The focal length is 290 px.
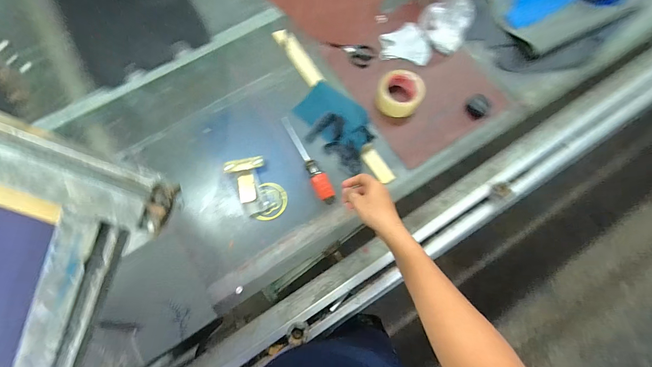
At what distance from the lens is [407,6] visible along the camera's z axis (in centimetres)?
79.6

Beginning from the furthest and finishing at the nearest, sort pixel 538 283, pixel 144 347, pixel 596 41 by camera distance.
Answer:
pixel 538 283 > pixel 596 41 > pixel 144 347

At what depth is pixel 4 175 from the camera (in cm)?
18.3

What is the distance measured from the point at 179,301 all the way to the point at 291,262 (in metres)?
0.234

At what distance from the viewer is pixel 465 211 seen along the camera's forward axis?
61.8 centimetres

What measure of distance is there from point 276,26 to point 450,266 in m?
1.258

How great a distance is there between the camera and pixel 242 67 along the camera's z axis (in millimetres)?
719

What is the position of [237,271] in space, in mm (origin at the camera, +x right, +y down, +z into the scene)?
(-184, 183, 604)

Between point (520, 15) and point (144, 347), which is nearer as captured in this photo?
point (144, 347)

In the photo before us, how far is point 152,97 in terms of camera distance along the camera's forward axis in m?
0.691

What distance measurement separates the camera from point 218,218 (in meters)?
0.623

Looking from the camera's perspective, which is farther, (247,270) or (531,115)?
(531,115)

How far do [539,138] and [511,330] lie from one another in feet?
3.289

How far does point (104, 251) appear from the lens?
202mm

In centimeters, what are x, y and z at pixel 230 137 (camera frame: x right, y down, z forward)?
(-22.0, -10.4, 66.9)

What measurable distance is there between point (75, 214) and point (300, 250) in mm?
459

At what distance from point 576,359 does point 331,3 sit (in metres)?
1.699

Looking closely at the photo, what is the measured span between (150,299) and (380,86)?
670 millimetres

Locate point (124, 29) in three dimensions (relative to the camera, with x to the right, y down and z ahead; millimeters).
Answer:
(-493, -376, 712)

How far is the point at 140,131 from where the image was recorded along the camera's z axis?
670 millimetres

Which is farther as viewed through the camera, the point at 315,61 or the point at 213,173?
the point at 315,61

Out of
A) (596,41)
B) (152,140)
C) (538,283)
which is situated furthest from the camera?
(538,283)

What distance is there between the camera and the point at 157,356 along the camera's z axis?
0.558 metres
